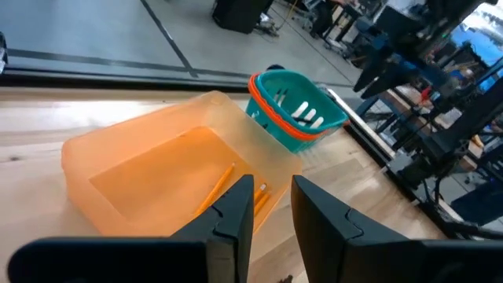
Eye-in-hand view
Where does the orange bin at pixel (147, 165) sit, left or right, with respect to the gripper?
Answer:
left
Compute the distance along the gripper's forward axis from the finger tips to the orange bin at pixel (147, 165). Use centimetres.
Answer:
20.4cm
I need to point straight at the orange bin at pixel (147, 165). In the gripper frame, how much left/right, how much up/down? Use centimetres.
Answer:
left by 14.9cm and down by 8.4cm
